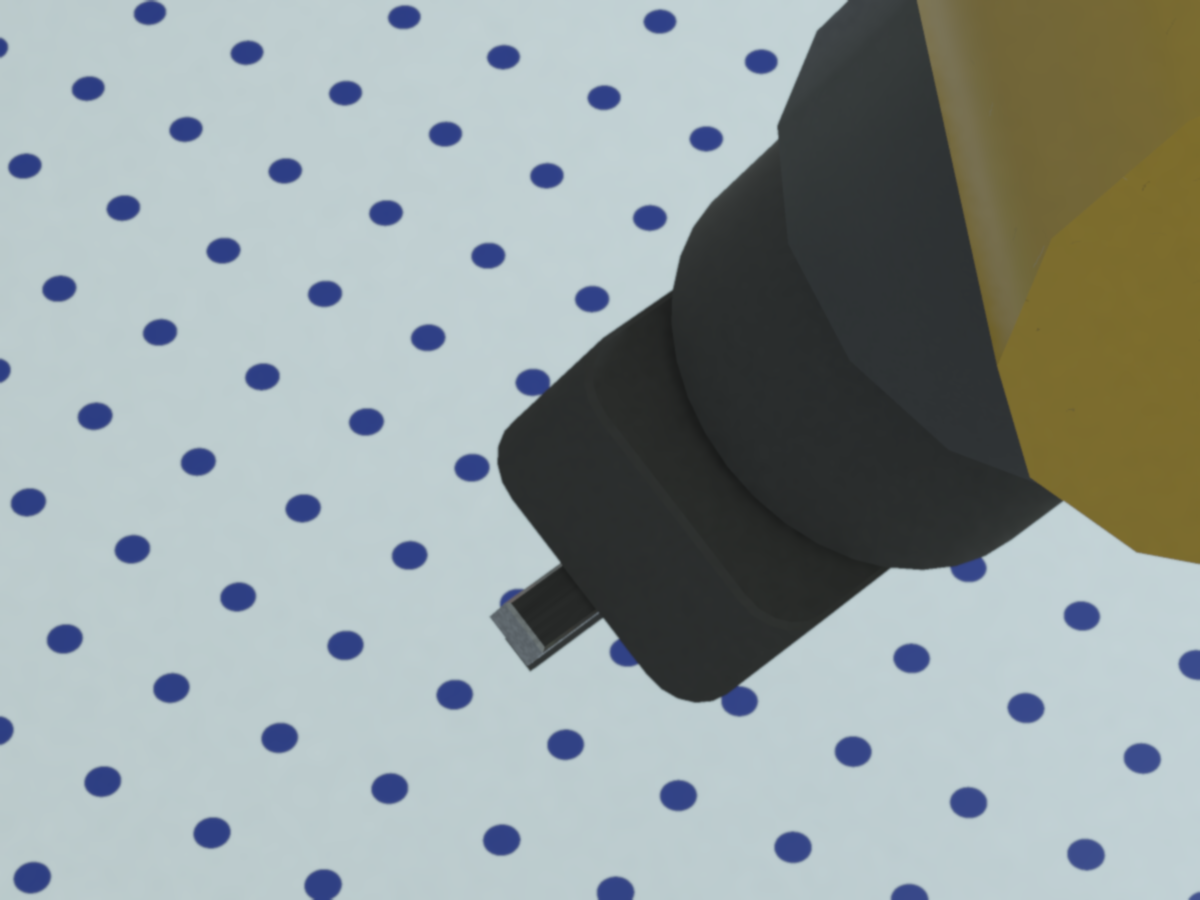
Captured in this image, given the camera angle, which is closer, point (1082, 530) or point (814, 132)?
point (814, 132)

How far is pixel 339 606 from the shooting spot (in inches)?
87.74

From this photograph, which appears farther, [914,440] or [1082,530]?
[1082,530]

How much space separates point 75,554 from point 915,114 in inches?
65.88

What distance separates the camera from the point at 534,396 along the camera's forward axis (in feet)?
7.544

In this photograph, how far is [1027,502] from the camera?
65.5cm

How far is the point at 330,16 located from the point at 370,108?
6.5 cm

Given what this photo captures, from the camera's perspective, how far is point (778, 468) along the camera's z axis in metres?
0.657

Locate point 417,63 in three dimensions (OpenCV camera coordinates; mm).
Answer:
(-90, -191, 2428)

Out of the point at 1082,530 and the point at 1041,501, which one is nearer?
the point at 1041,501

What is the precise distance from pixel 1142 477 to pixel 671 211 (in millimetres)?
1794

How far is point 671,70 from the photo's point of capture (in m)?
2.421

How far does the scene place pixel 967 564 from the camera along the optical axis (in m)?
2.234

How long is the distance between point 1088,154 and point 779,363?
0.115 metres

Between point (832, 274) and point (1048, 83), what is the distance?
8.0cm

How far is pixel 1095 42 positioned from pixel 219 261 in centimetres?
182.6

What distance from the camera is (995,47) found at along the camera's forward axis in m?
0.561

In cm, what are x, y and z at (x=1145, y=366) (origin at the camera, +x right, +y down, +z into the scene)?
(6.2, -1.0, 56.0)

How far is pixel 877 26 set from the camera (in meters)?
0.615

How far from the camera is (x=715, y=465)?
2.188ft

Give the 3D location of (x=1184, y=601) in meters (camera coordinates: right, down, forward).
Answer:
(0.264, 0.068, 2.219)
